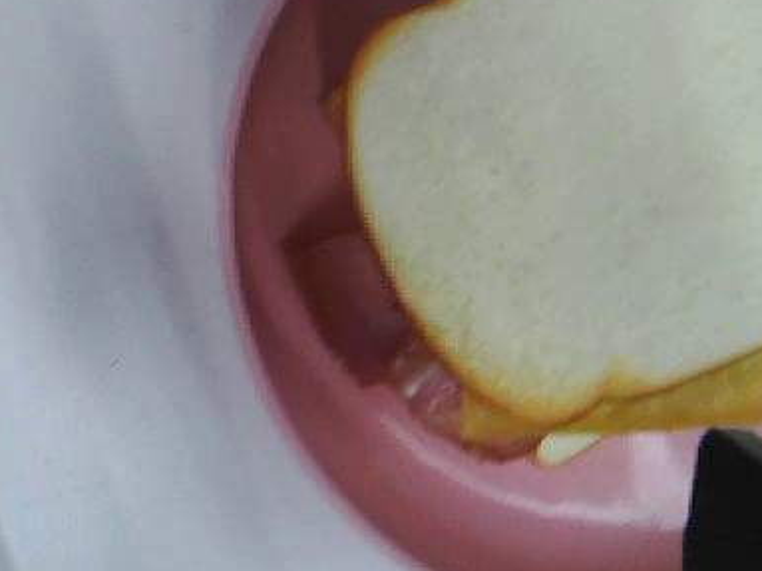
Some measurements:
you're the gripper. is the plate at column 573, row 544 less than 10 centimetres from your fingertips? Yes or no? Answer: No.
